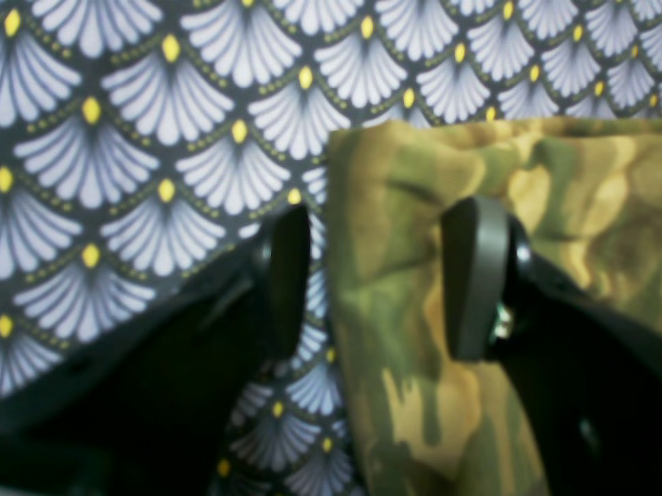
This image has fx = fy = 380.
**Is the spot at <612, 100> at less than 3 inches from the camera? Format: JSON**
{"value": false}

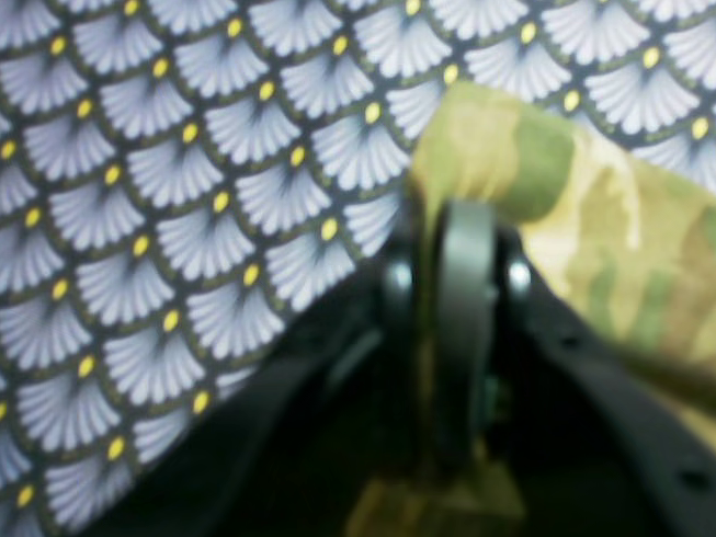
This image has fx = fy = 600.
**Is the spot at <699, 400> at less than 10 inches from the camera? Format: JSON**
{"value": true}

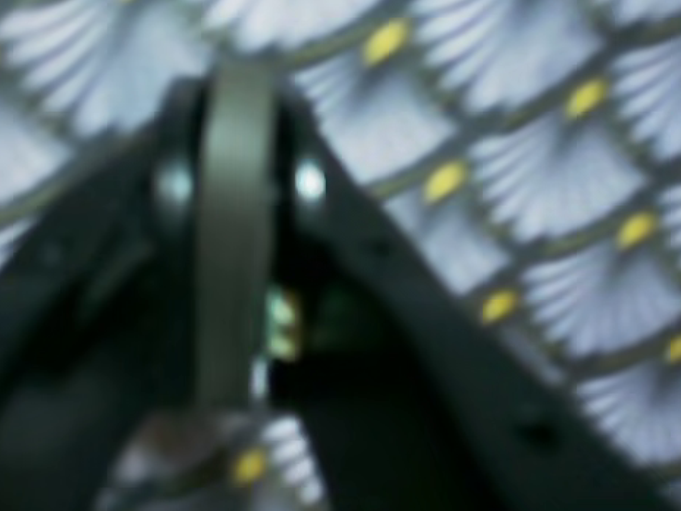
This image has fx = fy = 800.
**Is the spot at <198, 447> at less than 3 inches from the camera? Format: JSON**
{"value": false}

